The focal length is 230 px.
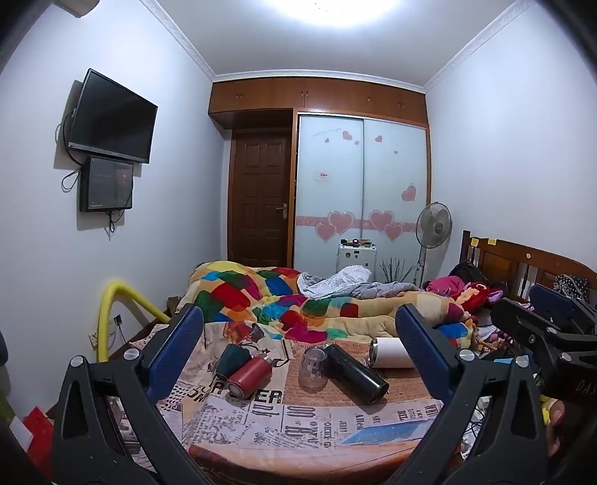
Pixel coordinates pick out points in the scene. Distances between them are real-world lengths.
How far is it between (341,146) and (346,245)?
3.508ft

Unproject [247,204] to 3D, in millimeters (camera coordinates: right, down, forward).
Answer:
(-715, -494, 3062)

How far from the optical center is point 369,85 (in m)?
2.122

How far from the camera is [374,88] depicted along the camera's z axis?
2126mm

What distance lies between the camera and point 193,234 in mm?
2286

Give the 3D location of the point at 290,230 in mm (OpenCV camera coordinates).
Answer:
(-92, -110, 2429)

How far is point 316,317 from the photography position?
1001 millimetres

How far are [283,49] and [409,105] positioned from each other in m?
1.555

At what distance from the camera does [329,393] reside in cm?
44.4

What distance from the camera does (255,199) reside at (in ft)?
9.994

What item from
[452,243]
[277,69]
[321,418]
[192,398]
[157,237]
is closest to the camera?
[321,418]

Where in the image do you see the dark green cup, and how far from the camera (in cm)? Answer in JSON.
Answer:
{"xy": [231, 358], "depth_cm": 48.3}

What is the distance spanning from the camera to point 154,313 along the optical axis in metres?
1.360

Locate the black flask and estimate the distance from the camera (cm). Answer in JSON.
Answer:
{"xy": [355, 375], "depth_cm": 44.0}

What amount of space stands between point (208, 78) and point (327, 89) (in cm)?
140.5

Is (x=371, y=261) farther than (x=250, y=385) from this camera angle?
Yes

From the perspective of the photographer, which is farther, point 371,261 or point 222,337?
point 371,261

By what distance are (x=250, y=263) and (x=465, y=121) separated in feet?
10.167

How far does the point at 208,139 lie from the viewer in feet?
7.945
